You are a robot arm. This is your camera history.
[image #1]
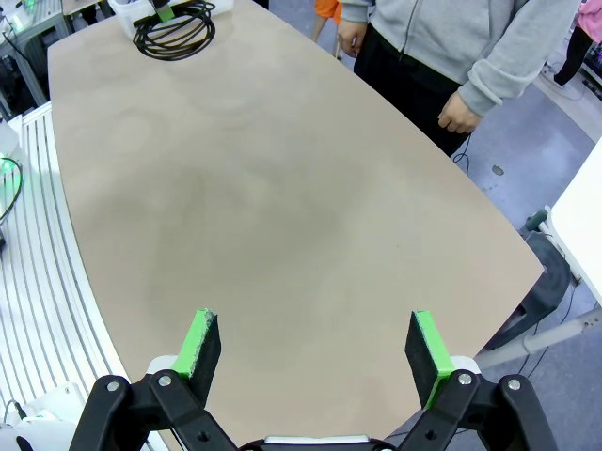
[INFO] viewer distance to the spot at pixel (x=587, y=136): 2.184 m.
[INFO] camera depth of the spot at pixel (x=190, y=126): 0.546 m.
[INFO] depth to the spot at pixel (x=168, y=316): 0.391 m.
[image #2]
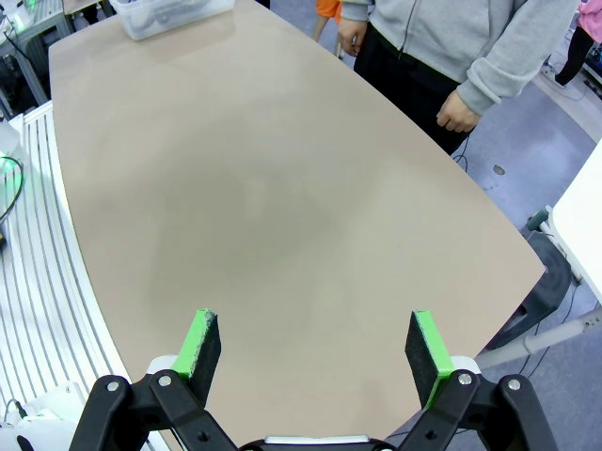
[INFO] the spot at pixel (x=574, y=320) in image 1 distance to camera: 0.651 m.
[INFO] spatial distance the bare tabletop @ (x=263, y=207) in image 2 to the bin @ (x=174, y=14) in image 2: 0.594 m.
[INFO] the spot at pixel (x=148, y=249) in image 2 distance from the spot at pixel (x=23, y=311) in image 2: 0.375 m.
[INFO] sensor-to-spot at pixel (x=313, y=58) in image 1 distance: 0.671 m.
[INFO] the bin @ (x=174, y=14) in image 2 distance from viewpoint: 0.670 m.
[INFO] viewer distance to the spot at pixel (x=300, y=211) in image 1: 0.479 m.
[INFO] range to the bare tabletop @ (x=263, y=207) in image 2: 0.477 m.
